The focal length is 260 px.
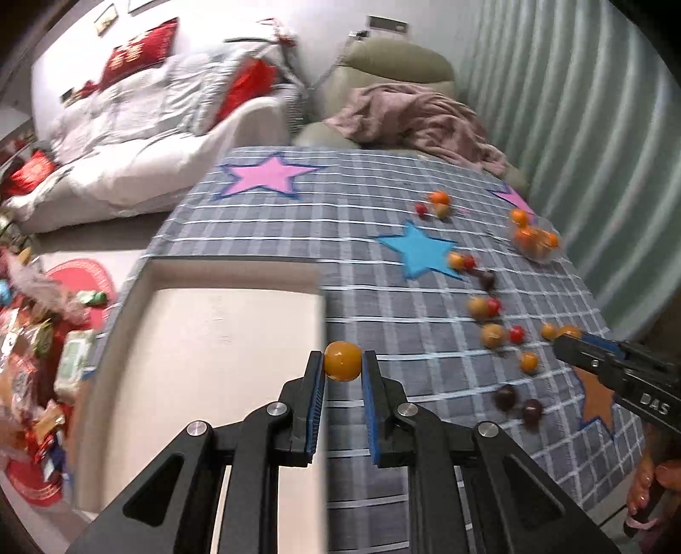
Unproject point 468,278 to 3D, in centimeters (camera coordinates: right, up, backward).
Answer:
(16.6, 1.7, -32.1)

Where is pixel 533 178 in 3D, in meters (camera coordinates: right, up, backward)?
(0.818, 0.485, -0.831)

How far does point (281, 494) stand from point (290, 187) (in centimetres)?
43.9

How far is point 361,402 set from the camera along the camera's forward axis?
0.675ft

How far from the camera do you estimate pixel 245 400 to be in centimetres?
19.2

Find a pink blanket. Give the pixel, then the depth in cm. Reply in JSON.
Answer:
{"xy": [417, 115], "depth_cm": 82.7}

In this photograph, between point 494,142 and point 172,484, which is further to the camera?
point 494,142

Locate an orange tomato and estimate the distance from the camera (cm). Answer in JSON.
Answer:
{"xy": [343, 360], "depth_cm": 11.4}

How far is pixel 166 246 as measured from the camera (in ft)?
0.99

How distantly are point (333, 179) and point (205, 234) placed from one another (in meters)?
0.26

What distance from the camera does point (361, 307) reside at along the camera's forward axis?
272mm

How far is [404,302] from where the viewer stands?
0.28 meters

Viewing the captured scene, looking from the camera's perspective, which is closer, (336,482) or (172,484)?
(172,484)

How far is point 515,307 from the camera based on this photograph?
0.29 meters

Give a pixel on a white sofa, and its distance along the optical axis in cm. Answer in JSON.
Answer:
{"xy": [141, 145], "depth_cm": 86.5}

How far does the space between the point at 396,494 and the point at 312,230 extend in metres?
0.32

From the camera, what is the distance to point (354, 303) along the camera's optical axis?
275 mm

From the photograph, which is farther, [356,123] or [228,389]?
[356,123]

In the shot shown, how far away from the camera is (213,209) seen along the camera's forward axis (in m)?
0.37

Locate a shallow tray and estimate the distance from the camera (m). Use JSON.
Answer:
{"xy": [204, 350], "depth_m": 0.216}

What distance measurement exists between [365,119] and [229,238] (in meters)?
0.77
